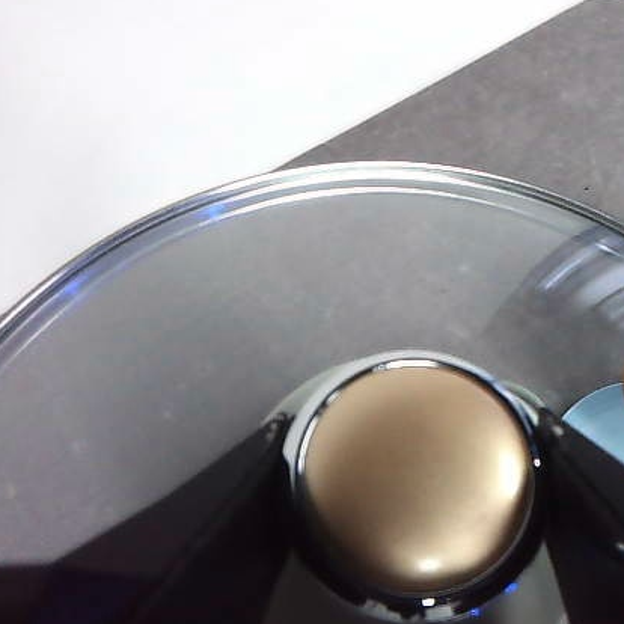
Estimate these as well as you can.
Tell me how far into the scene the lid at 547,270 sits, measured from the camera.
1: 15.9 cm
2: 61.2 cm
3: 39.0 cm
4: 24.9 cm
4
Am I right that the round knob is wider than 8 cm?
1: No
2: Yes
1
